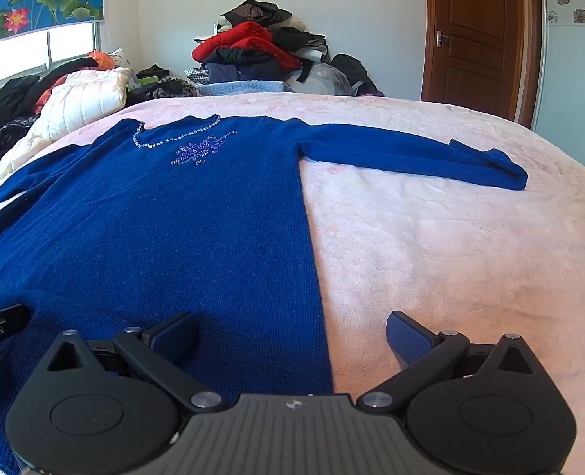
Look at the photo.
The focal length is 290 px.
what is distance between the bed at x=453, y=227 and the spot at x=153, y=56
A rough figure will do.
121in
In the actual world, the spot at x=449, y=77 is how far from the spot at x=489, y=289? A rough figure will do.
92in
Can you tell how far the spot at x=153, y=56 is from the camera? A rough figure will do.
87in
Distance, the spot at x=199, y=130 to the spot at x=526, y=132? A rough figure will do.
30in
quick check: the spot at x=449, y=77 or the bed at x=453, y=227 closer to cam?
the bed at x=453, y=227
